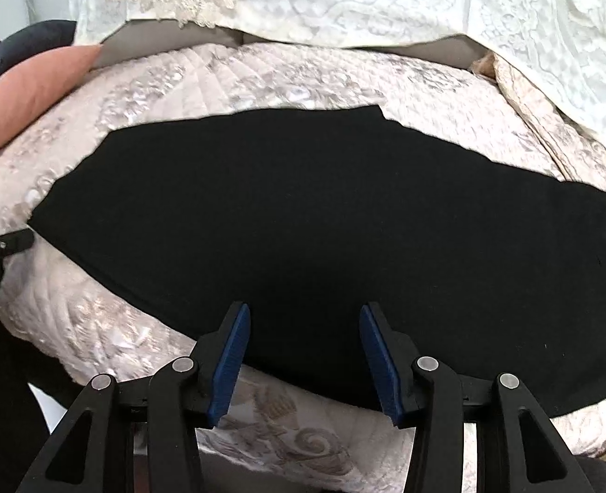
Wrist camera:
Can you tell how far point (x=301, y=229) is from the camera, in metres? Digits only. 0.167
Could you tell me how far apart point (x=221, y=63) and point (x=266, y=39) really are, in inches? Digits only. 5.7
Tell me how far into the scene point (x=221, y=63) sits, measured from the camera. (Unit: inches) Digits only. 17.1
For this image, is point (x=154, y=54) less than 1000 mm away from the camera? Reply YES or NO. YES
